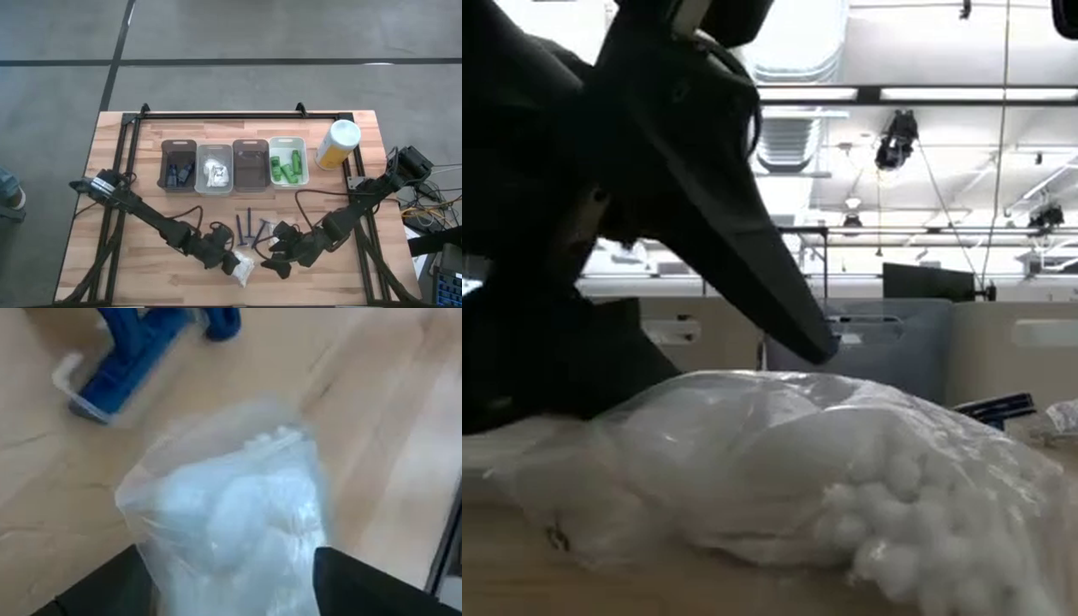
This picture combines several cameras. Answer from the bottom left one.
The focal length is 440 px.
In a straight line, how far is the cotton swab packet at (244, 571) from the fingertips? (Unit: m) -> ~0.006 m
